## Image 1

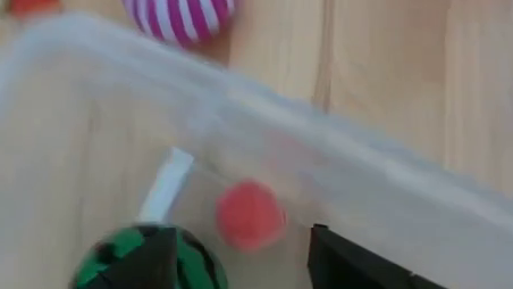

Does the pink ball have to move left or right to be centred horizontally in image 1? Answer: right
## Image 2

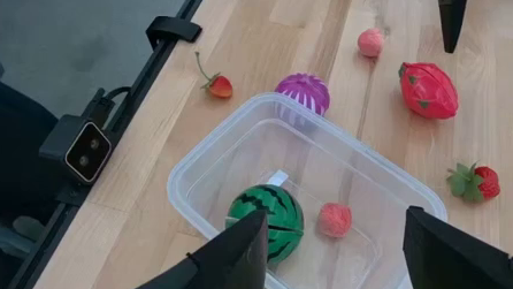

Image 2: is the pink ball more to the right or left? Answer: right
